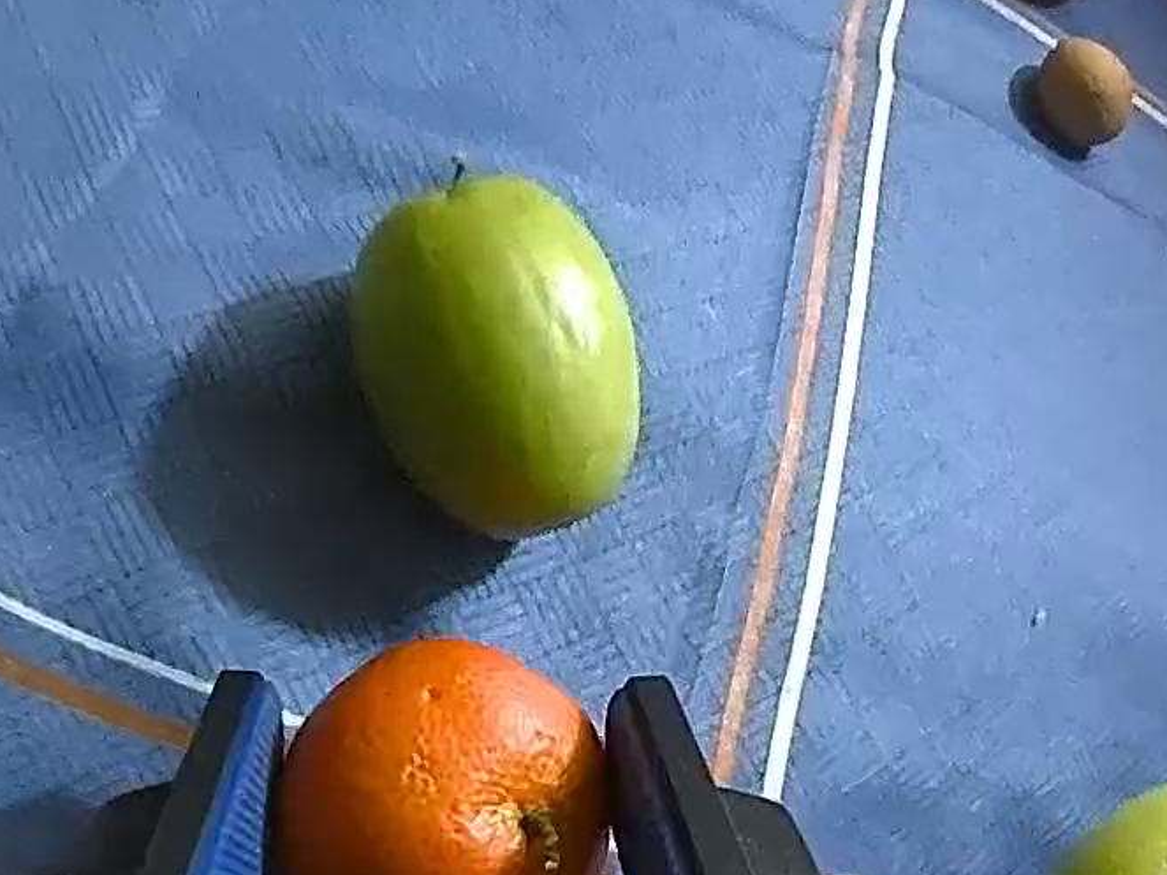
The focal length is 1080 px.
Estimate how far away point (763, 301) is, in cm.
18.7
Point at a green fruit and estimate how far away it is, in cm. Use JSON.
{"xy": [495, 340], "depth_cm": 13.6}
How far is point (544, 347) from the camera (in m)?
0.137
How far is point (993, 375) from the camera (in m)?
0.195
